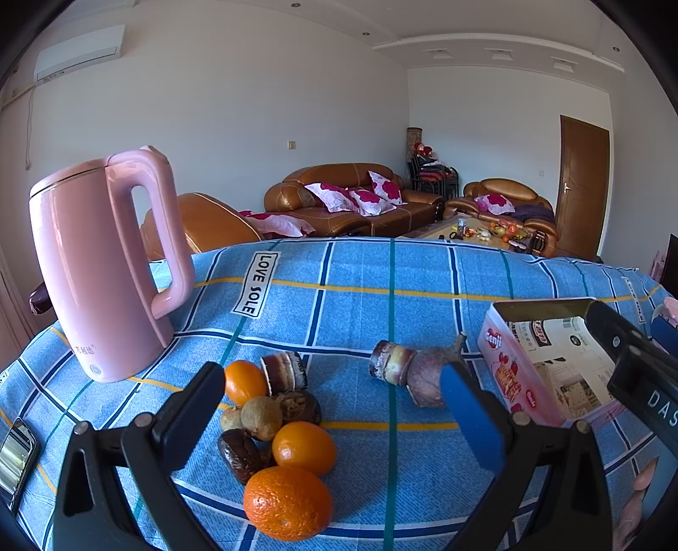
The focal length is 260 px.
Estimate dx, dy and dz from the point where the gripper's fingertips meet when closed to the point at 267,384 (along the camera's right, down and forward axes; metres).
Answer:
(-0.048, 0.037, 0.052)

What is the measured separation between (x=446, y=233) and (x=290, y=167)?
5.656 ft

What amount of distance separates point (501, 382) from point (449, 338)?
0.08 meters

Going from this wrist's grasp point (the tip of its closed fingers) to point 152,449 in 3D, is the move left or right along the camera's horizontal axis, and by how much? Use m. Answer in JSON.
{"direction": "left", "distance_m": 0.049}

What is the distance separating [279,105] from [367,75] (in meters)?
1.68

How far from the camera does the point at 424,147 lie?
344.6 centimetres

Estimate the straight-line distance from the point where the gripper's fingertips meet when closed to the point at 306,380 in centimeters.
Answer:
7.4

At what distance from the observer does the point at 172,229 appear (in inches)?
7.74

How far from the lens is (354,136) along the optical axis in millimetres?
2958

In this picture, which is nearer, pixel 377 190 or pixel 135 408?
pixel 135 408

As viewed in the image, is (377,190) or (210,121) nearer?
(210,121)

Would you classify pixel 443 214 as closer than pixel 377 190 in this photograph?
No

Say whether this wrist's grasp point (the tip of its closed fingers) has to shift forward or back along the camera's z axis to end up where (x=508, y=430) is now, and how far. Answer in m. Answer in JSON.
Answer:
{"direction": "back", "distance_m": 0.074}

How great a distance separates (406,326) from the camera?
0.26m

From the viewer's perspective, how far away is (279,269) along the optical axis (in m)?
0.31

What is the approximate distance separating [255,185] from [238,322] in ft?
7.68

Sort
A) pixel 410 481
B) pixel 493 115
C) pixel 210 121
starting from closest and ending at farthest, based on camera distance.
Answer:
pixel 410 481 → pixel 210 121 → pixel 493 115

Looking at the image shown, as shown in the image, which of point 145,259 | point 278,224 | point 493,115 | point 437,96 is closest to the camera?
point 145,259

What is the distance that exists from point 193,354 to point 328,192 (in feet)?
7.07

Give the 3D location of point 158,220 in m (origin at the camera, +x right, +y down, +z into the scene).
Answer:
(-0.155, -0.063, 0.189)

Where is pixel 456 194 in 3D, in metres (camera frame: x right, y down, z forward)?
(2.011, -1.535, 3.634)

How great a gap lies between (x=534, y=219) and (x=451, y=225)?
1645 millimetres

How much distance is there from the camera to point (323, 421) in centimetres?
17.4

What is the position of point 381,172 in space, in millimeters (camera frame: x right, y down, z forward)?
(649, -1527, 3093)

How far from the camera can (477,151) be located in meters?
3.19

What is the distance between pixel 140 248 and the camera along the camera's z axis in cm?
20.8

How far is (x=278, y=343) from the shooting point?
25.1 cm
